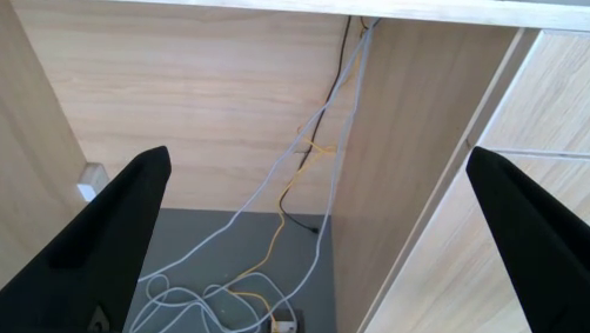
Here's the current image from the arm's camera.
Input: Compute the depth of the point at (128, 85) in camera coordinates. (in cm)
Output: 97 cm
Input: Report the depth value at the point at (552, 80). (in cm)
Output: 31 cm
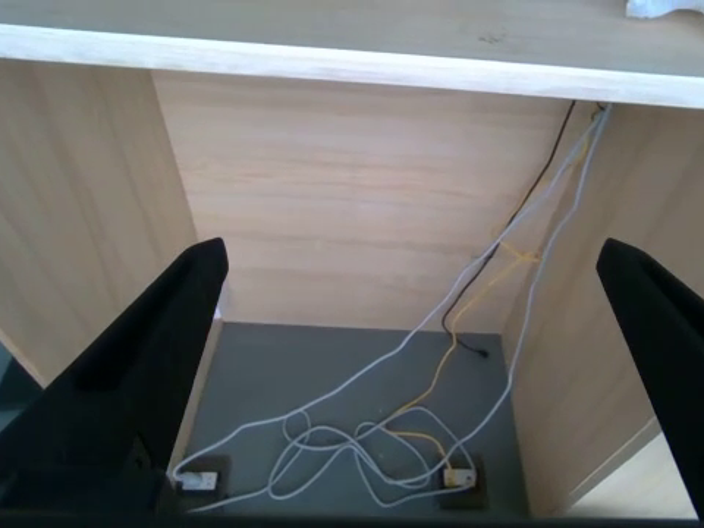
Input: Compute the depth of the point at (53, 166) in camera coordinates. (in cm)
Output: 60 cm
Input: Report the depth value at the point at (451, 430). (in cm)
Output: 114 cm
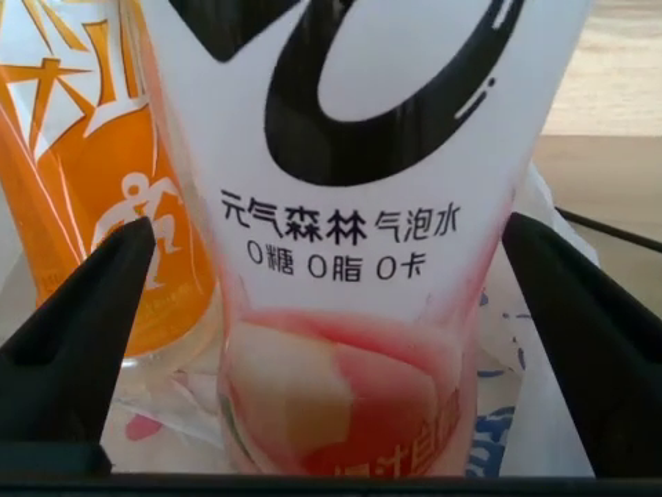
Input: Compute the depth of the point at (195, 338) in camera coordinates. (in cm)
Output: 19 cm
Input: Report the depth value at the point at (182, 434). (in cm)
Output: 16 cm
